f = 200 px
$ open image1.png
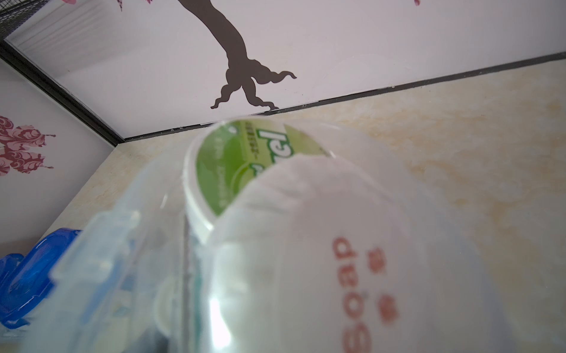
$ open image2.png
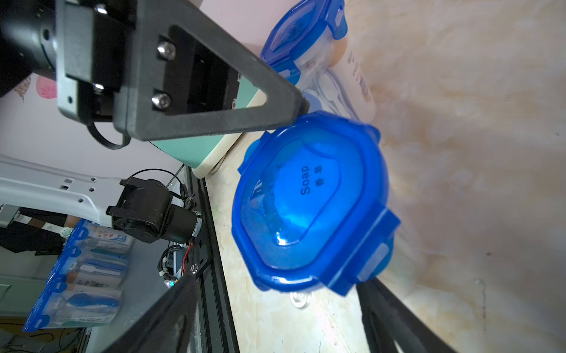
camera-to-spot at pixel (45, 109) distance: 18.2 in
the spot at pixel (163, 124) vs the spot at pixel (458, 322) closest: the spot at pixel (163, 124)
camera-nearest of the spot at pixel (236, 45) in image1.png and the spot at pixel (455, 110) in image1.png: the spot at pixel (455, 110) in image1.png
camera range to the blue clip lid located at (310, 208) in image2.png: 3.5 in
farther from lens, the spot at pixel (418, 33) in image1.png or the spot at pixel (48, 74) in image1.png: the spot at pixel (48, 74) in image1.png
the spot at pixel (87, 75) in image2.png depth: 3.4 in
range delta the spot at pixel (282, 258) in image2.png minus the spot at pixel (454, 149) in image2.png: -4.3 in
